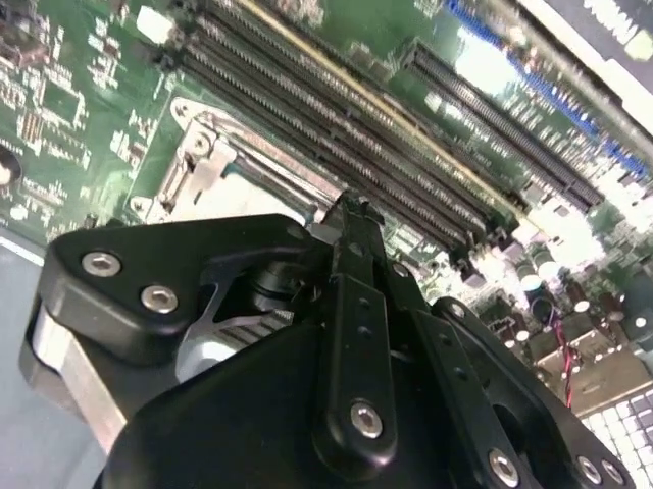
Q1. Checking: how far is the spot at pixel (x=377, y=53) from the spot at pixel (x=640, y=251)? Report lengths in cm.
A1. 13.5 cm

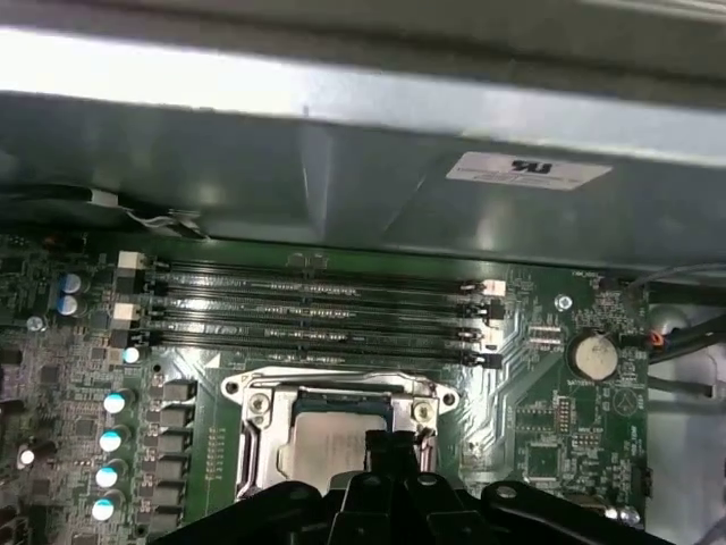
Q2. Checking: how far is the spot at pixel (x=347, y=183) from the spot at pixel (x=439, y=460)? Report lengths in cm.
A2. 13.9 cm

